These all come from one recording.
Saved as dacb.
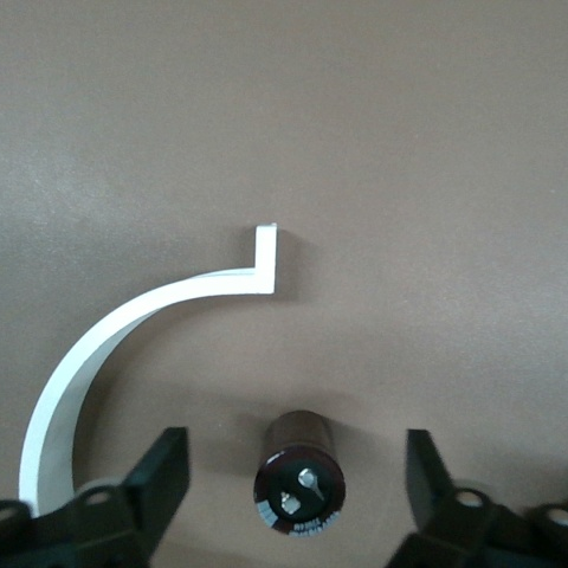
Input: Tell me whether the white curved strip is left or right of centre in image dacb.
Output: left
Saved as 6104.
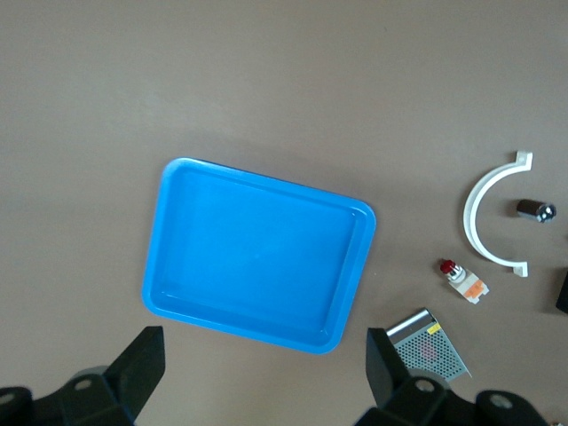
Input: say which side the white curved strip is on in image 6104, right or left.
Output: right
